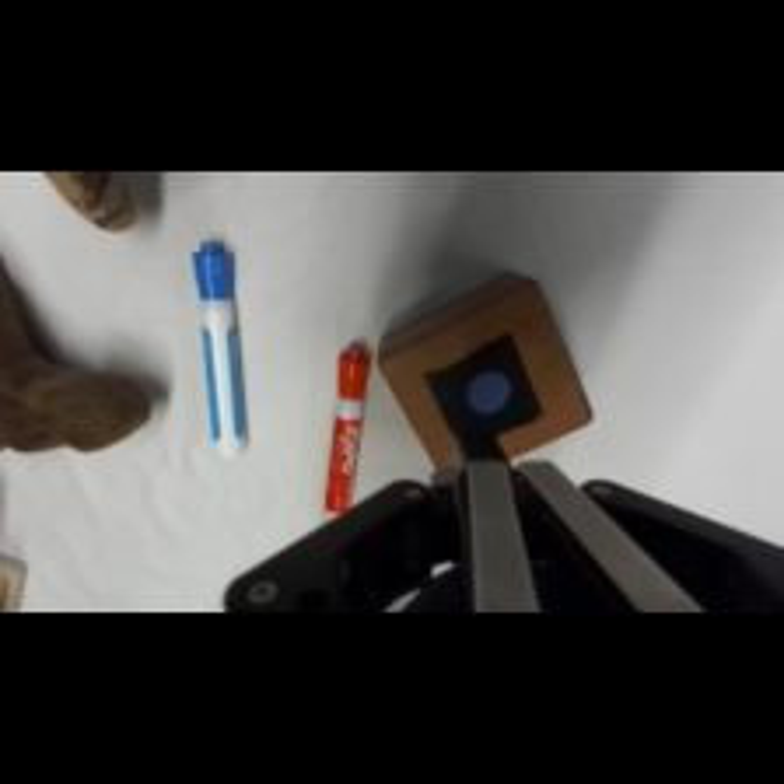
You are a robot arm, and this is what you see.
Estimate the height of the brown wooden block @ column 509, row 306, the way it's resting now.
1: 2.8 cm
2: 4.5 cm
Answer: 2: 4.5 cm
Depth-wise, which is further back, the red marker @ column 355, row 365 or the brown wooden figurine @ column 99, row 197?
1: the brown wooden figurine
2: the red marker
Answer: 2: the red marker
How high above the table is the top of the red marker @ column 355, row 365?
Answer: 1.7 cm
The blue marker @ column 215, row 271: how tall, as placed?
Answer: 1.6 cm
